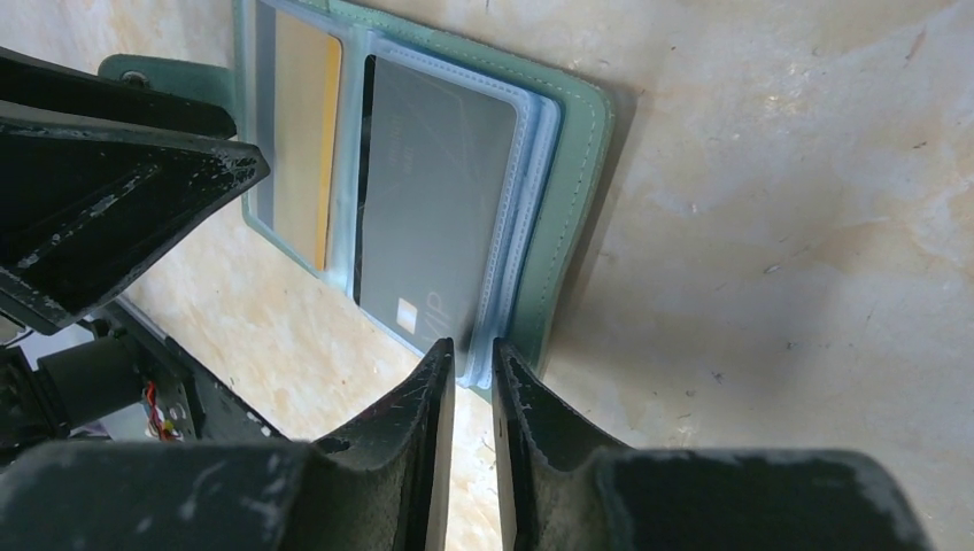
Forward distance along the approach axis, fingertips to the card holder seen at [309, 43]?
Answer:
Approx. 8.0 centimeters.
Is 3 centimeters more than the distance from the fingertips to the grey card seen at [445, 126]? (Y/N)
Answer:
N.
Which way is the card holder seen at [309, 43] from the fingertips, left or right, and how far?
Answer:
Left 5.3 centimeters.
